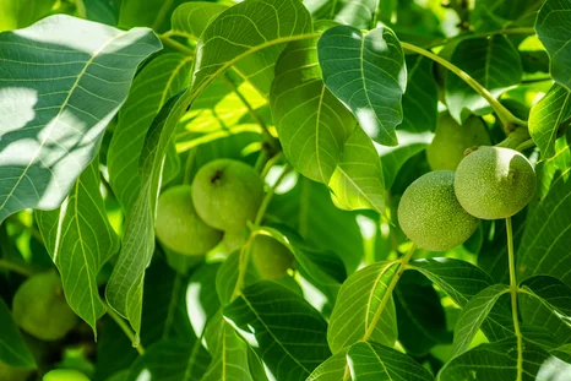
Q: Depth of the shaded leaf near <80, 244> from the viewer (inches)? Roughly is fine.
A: That's 29 inches.
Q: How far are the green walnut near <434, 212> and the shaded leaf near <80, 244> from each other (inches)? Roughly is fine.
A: Straight line: 8 inches.
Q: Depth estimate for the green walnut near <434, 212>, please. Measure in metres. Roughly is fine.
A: Estimated at 0.74 metres.
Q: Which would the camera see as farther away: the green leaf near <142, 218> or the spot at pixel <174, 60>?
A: It's the spot at pixel <174, 60>.
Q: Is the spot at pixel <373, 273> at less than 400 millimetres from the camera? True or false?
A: False
